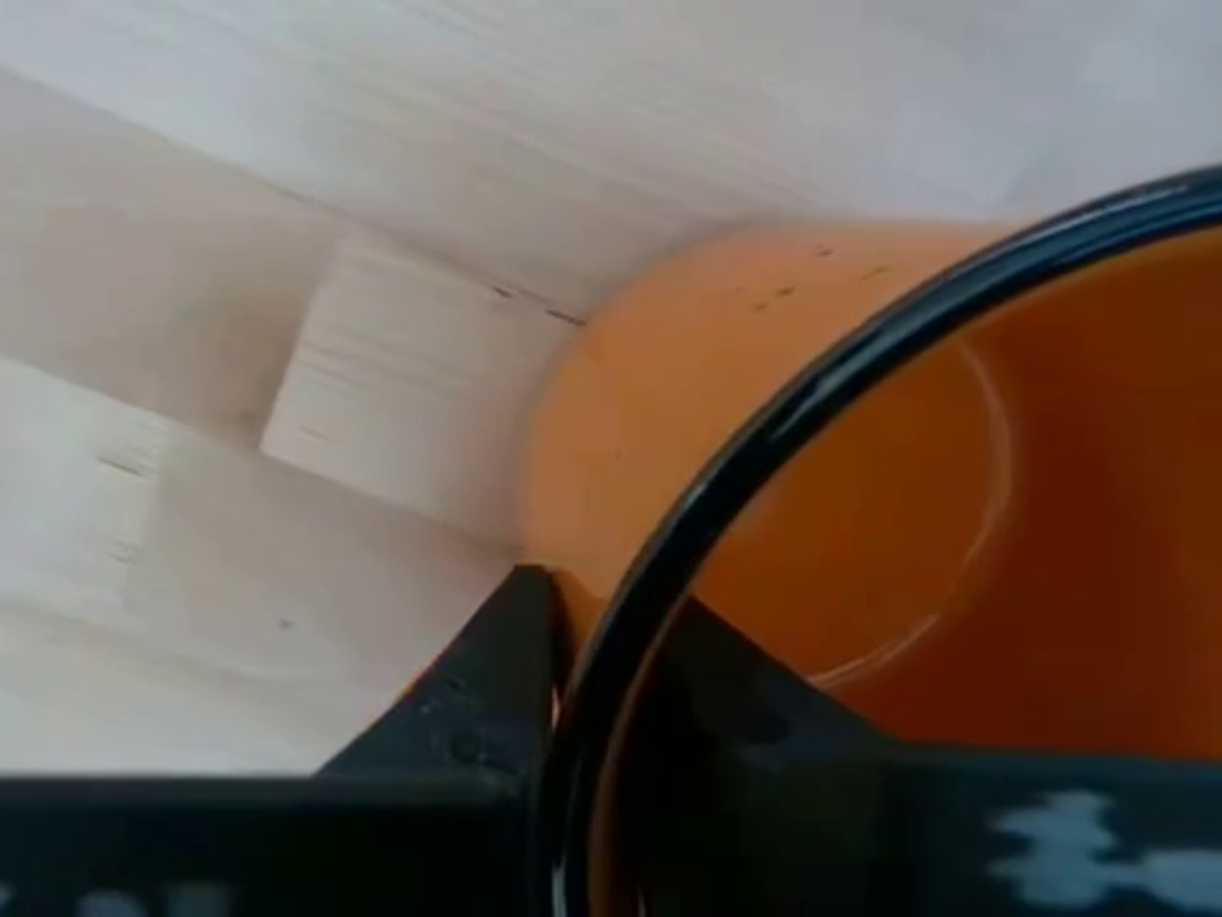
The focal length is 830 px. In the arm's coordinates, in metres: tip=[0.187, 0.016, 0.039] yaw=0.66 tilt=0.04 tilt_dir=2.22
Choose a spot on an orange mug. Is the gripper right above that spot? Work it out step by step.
Orange mug: pixel (877, 485)
Spot straight below the gripper: (574, 602)
Error right in the image ~ 0.060 m
Error up in the image ~ 0.000 m
Image right, in the arm's axes = (cos(yaw), sin(yaw)) = (cos(0.66), sin(0.66)) = (0.790, 0.613)
Image up, in the arm's axes = (-sin(yaw), cos(yaw)) = (-0.613, 0.790)
Move = error right * image right + error up * image up = 0.060 * (0.790, 0.613) + 0.000 * (-0.613, 0.790) = (0.047, 0.037) m
Target = tip + move = (0.187, 0.016) + (0.047, 0.037) = (0.234, 0.053) m
Distance to move = sqrt(0.047**2 + 0.037**2) = 0.060 m
Lined up (within 0.02 m)? 0.060 >= 0.02, so no
